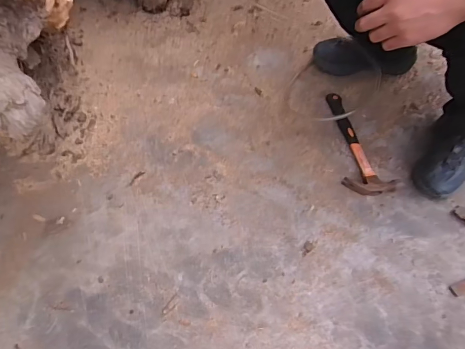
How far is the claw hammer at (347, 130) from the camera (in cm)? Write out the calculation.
Edges: (325, 96), (389, 192)
Physical size across the view ≈ 30.5 cm
Apparent size = √((389 − 325)² + (192 − 96)²) = 115 px
Focal length ≈ 360 px
Distance = focal length × physical size / apparent size = 360 × 30.5 / 115 = 95.5 cm
